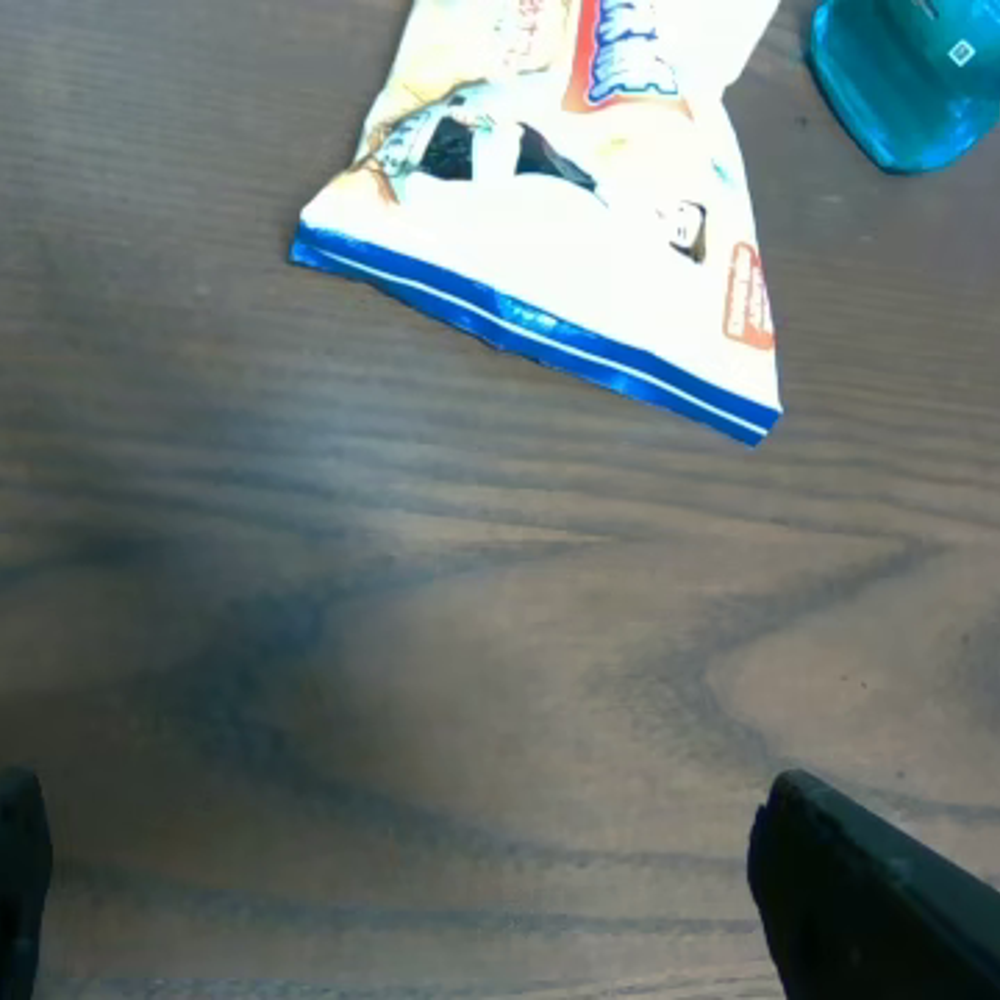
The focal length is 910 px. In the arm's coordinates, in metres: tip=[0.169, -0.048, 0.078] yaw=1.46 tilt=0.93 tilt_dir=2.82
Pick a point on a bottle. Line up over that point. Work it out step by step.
Bottle: at (918, 59)
Going straight down, the gripper lands at: (254, 869)
Gap right in the image: about 0.198 m
Gap up in the image: about 0.257 m
Image right, in the arm's axes = (cos(yaw), sin(yaw)) = (cos(1.46), sin(1.46)) = (0.111, 0.994)
Image up, in the arm's axes = (-sin(yaw), cos(yaw)) = (-0.994, 0.111)
Move = gap right * image right + gap up * image up = 0.198 * (0.111, 0.994) + 0.257 * (-0.994, 0.111) = (-0.233, 0.225) m
New position = tip + move = (0.169, -0.048) + (-0.233, 0.225) = (-0.064, 0.177) m
Distance to move = sqrt((-0.233)^2 + 0.225^2) = 0.324 m
Lined up before the move (within 0.02 m)? 0.324 >= 0.02, so no
